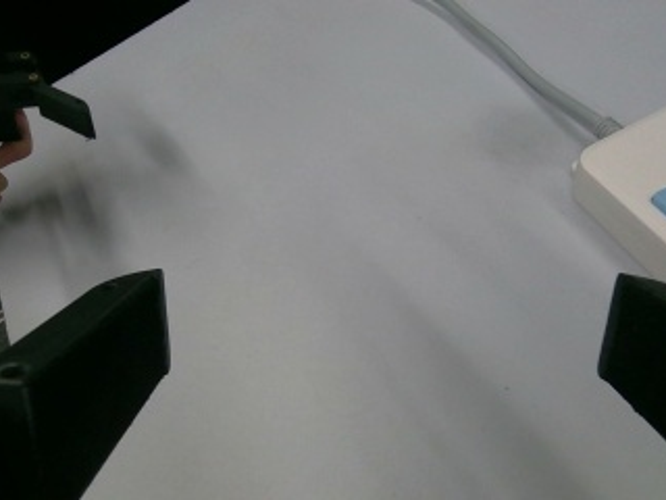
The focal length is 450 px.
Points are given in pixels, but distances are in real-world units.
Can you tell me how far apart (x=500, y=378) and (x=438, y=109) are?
0.187 m

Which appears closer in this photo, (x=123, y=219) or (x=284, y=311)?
(x=284, y=311)

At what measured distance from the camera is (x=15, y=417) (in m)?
0.056

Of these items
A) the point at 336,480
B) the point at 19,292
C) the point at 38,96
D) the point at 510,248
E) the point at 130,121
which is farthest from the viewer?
the point at 130,121

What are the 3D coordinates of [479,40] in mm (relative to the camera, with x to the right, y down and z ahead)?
(110, -157, 338)

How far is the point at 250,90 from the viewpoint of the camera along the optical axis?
38.5cm

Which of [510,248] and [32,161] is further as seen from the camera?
[32,161]

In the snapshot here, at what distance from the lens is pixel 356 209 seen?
0.286 meters

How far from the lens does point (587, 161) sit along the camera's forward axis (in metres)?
0.224

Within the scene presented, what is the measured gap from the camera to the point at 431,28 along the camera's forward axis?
36.1 centimetres

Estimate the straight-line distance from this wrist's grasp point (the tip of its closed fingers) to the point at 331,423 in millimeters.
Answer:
134

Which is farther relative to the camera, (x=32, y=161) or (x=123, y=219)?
(x=32, y=161)

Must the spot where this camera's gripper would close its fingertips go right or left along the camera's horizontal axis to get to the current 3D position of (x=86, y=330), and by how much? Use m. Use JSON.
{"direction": "left", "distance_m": 0.047}

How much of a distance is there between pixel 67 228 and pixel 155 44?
0.233m

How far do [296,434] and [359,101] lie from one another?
236mm

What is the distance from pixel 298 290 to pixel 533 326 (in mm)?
128

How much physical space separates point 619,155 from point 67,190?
0.398 m

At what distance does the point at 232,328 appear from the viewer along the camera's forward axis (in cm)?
26.6

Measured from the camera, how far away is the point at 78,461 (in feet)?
0.214

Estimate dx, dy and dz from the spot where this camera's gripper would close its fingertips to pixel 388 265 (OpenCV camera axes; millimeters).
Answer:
(22, 2, 146)

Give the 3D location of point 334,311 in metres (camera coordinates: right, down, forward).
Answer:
(0.001, 0.034, 0.253)

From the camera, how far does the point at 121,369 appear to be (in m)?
0.077

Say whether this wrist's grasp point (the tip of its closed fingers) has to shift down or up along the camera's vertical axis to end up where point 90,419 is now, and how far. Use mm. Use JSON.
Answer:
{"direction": "down", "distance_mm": 19}

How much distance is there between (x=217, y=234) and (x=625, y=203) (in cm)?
23.7

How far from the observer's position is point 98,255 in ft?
1.082

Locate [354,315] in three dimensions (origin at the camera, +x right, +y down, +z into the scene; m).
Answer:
(0.012, 0.036, 0.248)

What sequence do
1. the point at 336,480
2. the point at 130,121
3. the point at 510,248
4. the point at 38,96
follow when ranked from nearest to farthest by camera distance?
the point at 336,480, the point at 510,248, the point at 38,96, the point at 130,121
